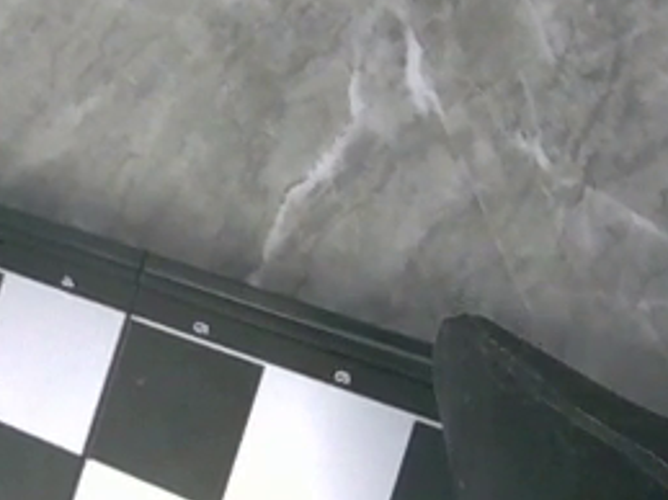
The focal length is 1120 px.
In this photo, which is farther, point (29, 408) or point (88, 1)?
point (88, 1)

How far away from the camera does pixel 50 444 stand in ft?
0.88

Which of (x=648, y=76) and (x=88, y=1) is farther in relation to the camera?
(x=88, y=1)

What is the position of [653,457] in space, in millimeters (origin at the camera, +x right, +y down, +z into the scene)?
(26, 17, 99)

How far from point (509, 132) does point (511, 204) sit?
0.68 inches

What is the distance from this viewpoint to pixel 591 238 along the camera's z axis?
26.5 cm

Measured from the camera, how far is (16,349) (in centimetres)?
27.4

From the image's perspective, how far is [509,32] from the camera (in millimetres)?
275

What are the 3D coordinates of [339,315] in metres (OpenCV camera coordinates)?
(0.000, 0.015, 0.257)

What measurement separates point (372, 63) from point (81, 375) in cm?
10.5

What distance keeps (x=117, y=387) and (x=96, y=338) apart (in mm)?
13

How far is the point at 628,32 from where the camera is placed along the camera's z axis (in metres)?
0.27

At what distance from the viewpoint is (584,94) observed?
0.883ft

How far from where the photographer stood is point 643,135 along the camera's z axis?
26.5 centimetres

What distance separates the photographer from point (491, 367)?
132mm

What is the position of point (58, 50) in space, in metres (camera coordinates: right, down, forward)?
(-0.077, -0.056, 0.304)

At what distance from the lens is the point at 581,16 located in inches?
10.68

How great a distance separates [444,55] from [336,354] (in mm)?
79

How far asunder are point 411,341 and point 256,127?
0.236 ft

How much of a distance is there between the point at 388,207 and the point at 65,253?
0.263ft
